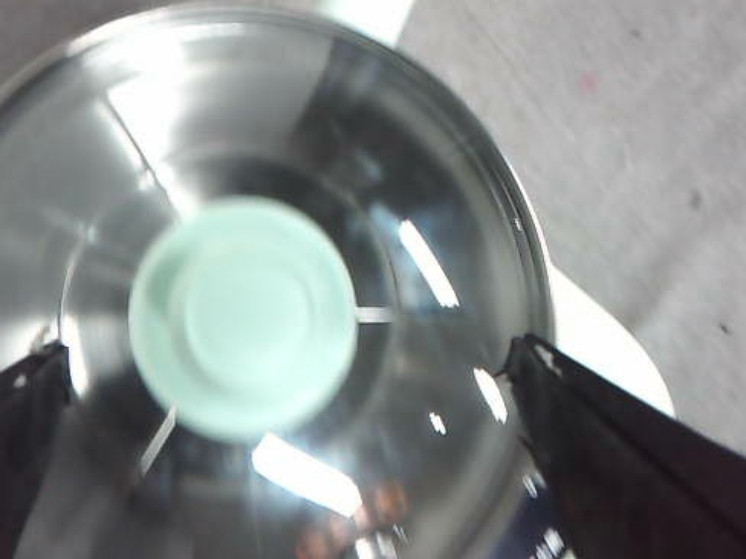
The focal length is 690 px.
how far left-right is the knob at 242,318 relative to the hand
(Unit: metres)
0.010 metres to the left

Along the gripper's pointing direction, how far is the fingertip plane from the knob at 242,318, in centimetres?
0.6 centimetres

